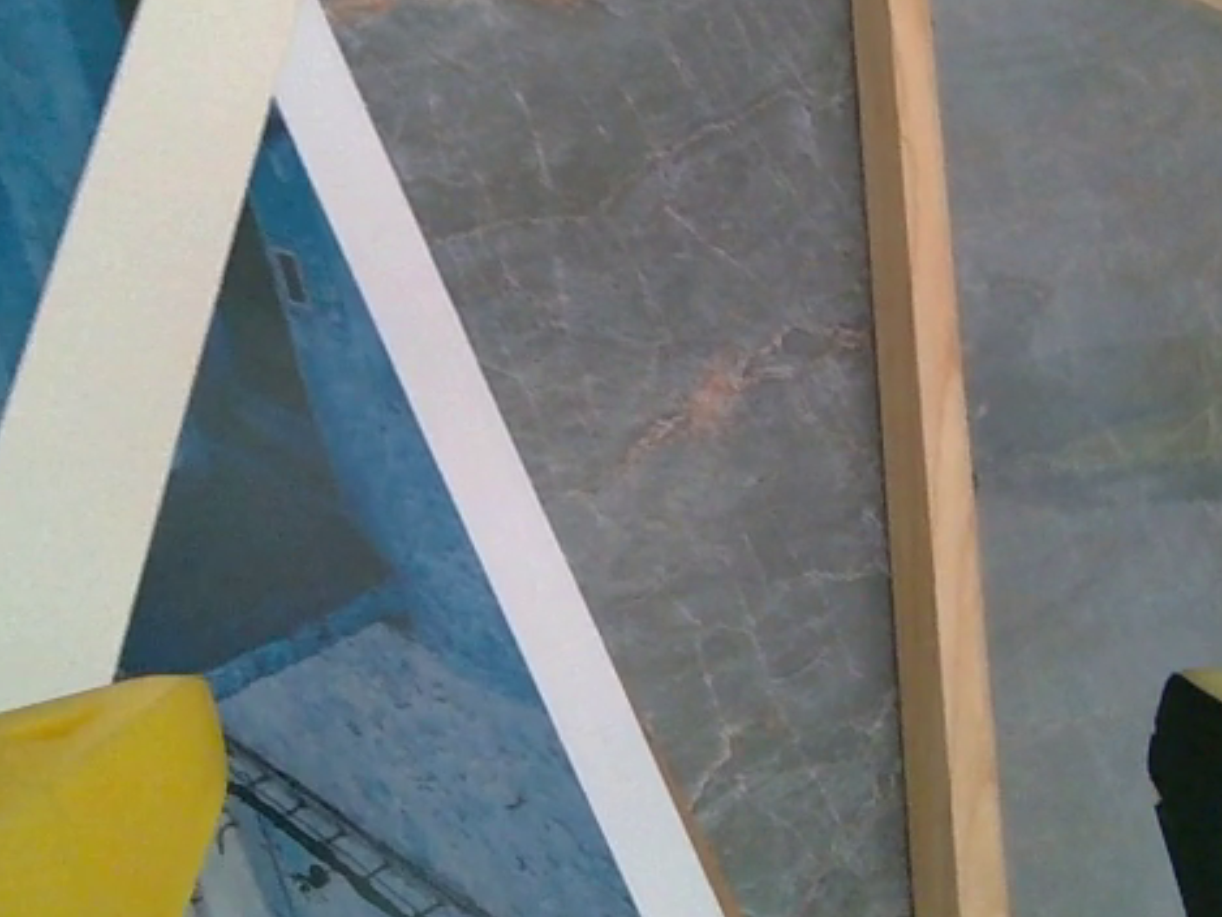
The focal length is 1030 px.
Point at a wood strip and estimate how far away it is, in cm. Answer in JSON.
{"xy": [957, 863], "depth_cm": 22.2}
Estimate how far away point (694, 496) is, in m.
0.224
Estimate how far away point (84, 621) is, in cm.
15.8
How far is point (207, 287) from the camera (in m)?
0.178
